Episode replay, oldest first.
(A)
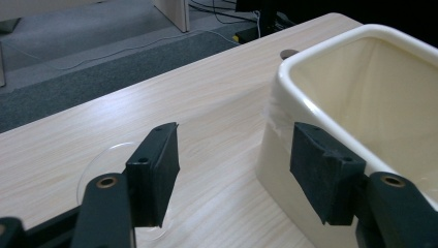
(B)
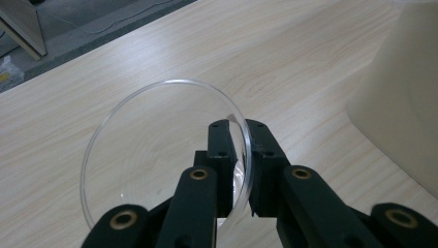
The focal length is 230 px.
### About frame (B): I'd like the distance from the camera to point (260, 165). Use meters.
approximately 0.081 metres

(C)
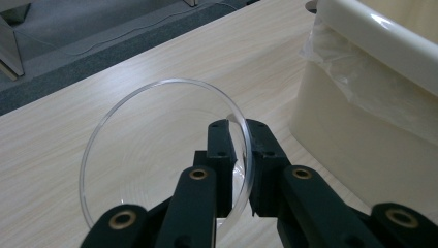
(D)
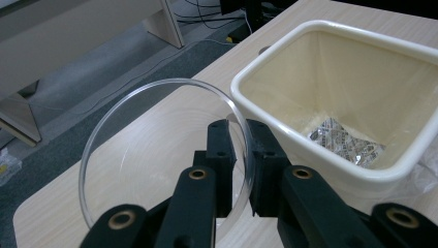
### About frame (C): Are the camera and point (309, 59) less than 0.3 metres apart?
yes

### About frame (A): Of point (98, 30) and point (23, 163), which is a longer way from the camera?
point (98, 30)

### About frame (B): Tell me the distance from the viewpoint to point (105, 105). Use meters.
approximately 0.228 metres

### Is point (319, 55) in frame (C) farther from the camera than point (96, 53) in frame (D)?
no

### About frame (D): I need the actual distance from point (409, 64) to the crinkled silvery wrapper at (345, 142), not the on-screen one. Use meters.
approximately 0.122 metres

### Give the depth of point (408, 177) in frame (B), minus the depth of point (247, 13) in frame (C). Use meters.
-0.232 metres

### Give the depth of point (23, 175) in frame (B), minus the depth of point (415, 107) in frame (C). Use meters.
0.079 metres

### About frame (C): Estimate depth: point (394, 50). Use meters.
approximately 0.112 metres

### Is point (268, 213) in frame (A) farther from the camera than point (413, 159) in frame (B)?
yes

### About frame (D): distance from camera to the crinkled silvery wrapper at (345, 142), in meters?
approximately 0.305 metres

